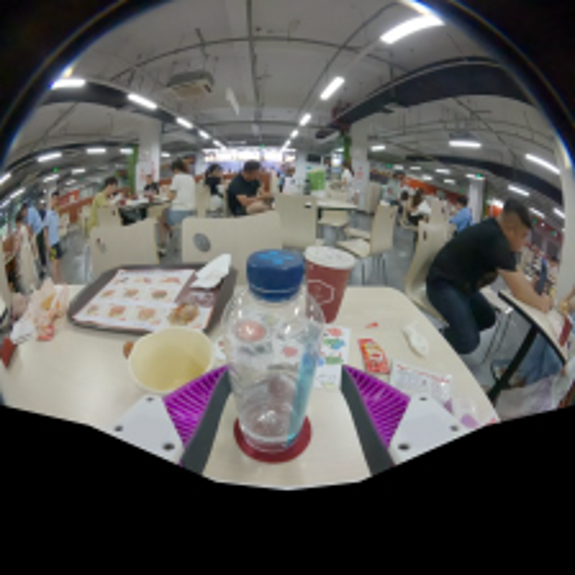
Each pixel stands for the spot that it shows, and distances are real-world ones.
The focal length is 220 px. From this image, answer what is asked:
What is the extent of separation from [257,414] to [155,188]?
5.80 m

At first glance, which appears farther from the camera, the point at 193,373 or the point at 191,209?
the point at 191,209

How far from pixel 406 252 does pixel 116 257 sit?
4146 mm

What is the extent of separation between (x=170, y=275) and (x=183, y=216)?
2.38 m

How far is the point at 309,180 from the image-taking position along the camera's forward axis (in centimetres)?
224.3

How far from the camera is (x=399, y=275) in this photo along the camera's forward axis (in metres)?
2.65

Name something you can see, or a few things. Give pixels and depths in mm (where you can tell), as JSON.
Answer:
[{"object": "clear plastic water bottle", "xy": [270, 360]}, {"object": "yellow cup", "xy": [170, 358], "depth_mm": 220}, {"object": "red cup", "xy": [329, 278], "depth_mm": 363}, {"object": "tray", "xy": [139, 301], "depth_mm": 411}, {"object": "white table", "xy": [78, 386]}]

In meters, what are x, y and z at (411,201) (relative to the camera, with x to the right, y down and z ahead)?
(2.462, -1.696, 3.766)

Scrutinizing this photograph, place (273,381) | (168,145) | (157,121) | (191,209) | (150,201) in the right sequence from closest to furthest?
1. (273,381)
2. (150,201)
3. (191,209)
4. (157,121)
5. (168,145)

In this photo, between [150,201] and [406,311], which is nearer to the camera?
[406,311]

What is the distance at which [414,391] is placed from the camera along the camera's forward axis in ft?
0.87

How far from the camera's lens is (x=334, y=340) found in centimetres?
37.4

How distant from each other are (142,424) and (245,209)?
2.61 meters

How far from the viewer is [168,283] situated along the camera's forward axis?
0.49 m

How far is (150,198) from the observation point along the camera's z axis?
2.22 meters

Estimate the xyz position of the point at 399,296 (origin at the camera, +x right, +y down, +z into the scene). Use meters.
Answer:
(0.285, 0.026, 0.532)

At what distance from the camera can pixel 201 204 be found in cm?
272.3

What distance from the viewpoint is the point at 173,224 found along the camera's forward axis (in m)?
2.51
